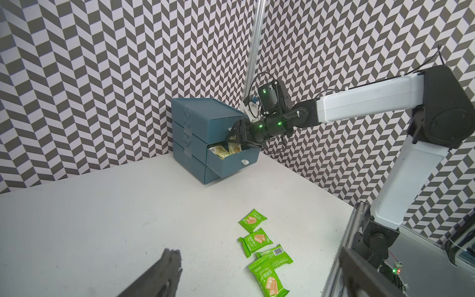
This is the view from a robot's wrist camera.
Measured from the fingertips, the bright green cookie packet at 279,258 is 14.7 inches away.
